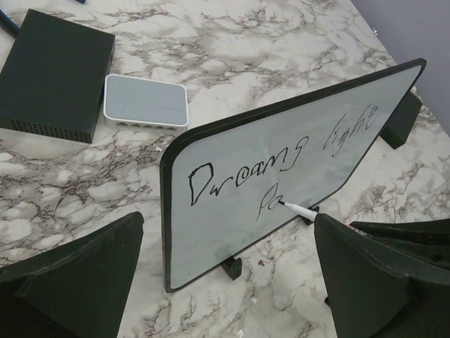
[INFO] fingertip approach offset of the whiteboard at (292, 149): 3.6 inches.
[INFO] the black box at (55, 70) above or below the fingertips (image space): Above.
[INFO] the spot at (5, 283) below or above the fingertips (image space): Below.
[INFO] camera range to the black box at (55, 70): 13.3 inches.
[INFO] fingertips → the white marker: 6.6 inches.
